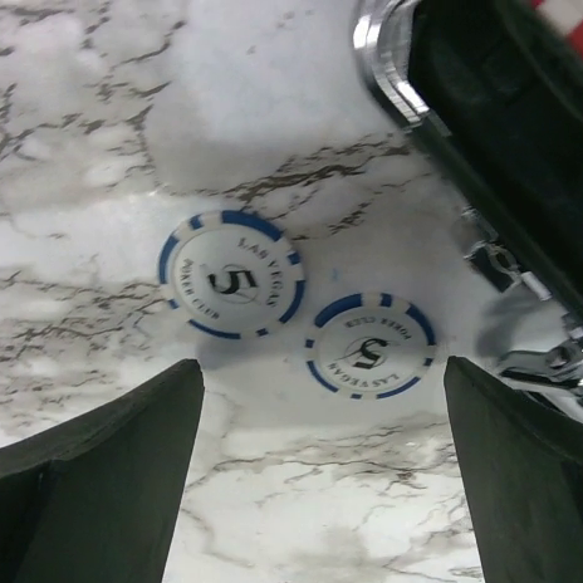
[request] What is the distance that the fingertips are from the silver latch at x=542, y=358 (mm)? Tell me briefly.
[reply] Estimated at 62 millimetres.
